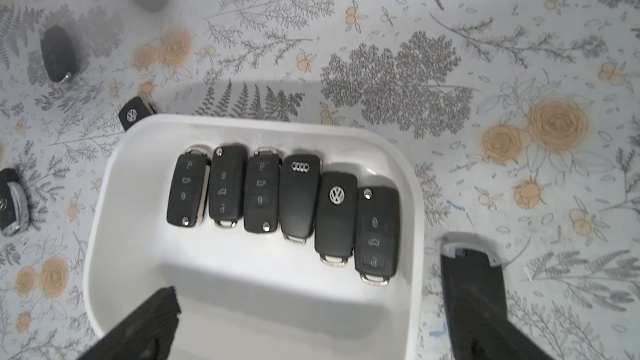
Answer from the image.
Starting at the slim dark key at (379, 199) in the picture, which horizontal direction leads away from the silver-trimmed car key at (192, 170), left or right?
A: right
B: left
A: right
If the arm must stay on the far side of the silver-trimmed car key at (192, 170) from the slim dark key at (379, 199), which side of the silver-trimmed car key at (192, 170) should it be on, right or left?
A: left
B: right
A: left
